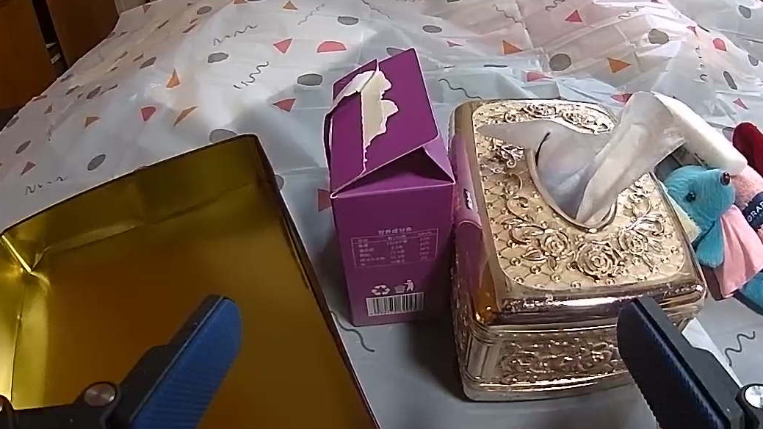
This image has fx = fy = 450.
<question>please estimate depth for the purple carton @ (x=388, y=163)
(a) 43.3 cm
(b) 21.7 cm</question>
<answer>b</answer>
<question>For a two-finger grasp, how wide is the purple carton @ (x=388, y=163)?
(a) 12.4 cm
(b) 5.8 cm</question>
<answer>b</answer>
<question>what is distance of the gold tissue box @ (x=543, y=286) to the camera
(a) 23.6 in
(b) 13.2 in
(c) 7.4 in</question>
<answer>c</answer>
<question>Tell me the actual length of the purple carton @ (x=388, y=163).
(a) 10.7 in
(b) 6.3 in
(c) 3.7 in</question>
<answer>b</answer>
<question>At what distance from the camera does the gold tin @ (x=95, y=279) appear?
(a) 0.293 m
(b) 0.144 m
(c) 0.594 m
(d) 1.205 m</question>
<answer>a</answer>
